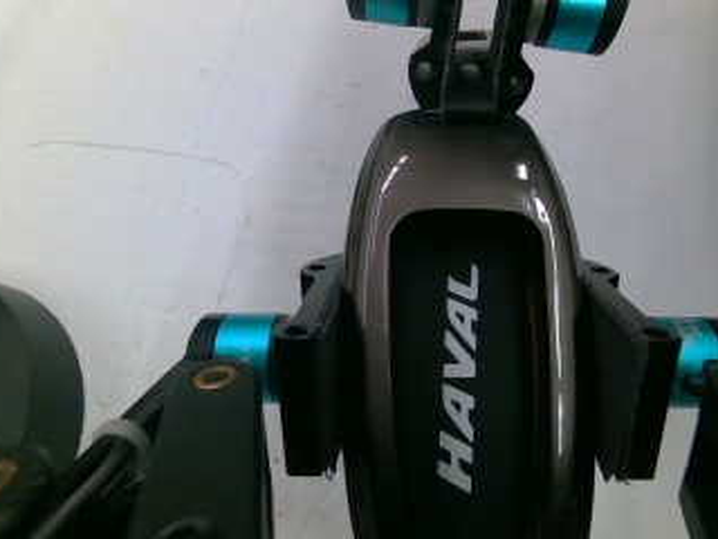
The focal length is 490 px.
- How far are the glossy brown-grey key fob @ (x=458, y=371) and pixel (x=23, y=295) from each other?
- They're about 24cm apart.
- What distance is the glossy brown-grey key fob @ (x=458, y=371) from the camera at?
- The camera is 8cm from the glossy brown-grey key fob @ (x=458, y=371).
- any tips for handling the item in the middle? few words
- Grip lightly, avoid scratching the shiny shell
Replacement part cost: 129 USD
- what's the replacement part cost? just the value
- 129 USD
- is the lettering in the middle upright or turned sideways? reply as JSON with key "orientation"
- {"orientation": "sideways"}
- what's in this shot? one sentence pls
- A glossy brown-grey fob with a black centre and HAVAL lettering sits between black gripper pads with teal joints, over a pale surface.
